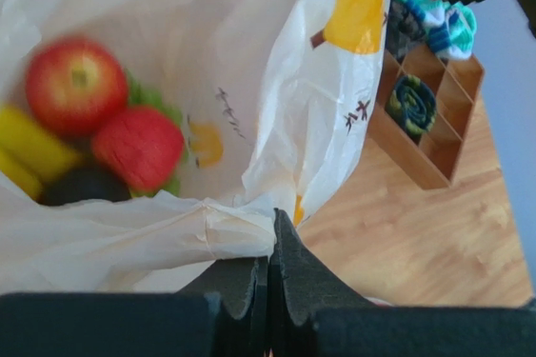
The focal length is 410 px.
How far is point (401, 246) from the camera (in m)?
0.60
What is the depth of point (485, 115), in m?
0.79
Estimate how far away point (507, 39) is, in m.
0.75
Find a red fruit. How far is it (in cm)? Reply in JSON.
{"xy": [76, 89], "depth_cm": 28.5}
